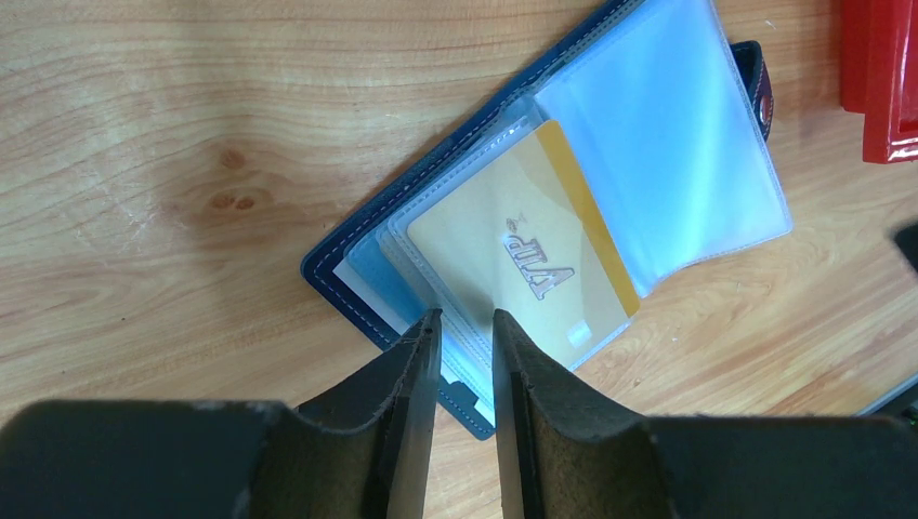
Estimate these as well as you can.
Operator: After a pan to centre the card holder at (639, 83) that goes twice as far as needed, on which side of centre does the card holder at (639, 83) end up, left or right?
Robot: left
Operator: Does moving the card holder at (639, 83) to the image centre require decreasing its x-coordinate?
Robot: yes
